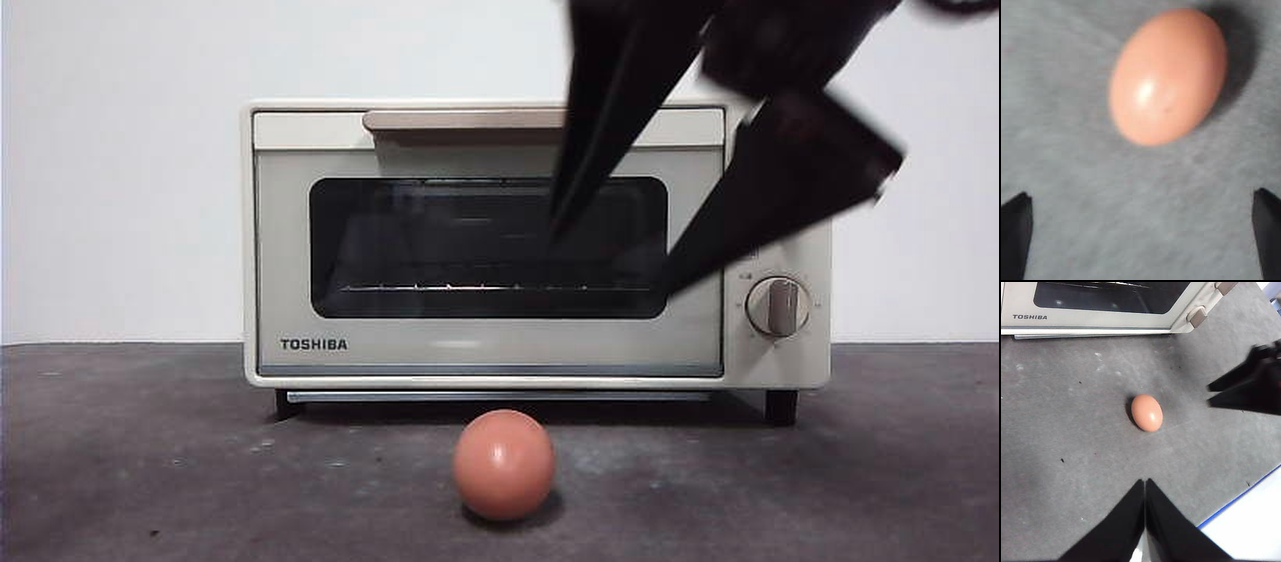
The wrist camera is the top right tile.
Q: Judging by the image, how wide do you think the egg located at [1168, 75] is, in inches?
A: 2.3 inches
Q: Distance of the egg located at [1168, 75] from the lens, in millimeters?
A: Roughly 190 millimeters.
